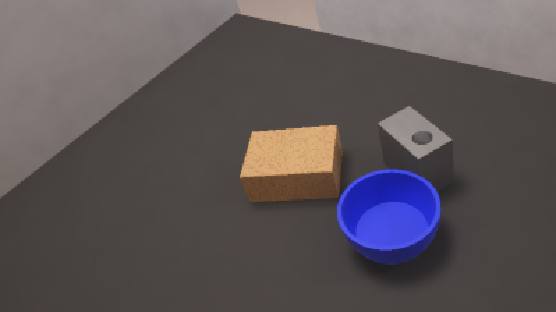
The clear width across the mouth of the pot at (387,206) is 0.11 meters.
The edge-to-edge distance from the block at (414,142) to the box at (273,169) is 0.06 meters.
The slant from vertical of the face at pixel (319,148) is 90°.
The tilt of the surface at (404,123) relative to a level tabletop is 0°.
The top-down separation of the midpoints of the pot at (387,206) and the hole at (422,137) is 0.10 meters.
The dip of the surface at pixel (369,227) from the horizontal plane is 0°.
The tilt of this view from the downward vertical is 48°.
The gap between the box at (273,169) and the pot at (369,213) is 0.03 meters.
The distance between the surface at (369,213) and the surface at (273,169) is 0.14 meters.
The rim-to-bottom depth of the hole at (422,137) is 0.02 meters.
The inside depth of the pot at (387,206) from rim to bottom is 0.04 meters.
